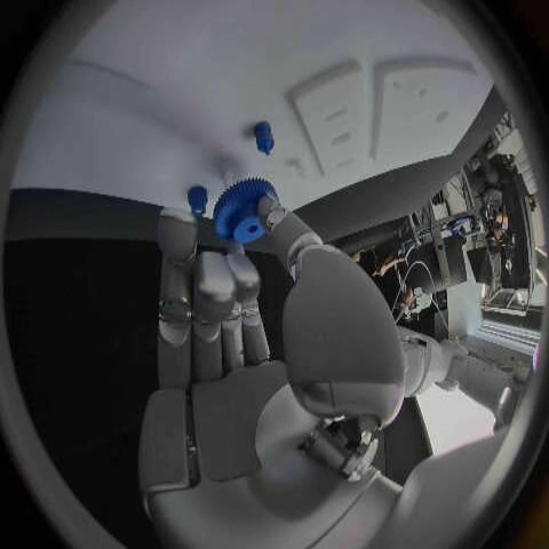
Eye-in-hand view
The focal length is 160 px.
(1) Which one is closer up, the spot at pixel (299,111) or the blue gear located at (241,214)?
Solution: The spot at pixel (299,111)
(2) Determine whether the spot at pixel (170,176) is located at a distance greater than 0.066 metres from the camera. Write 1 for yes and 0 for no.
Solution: 1
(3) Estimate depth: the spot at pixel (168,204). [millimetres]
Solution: 147 millimetres
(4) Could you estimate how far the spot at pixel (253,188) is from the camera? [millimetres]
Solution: 110 millimetres
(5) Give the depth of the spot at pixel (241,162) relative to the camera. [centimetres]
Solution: 12.9 centimetres
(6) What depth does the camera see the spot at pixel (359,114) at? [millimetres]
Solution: 87 millimetres
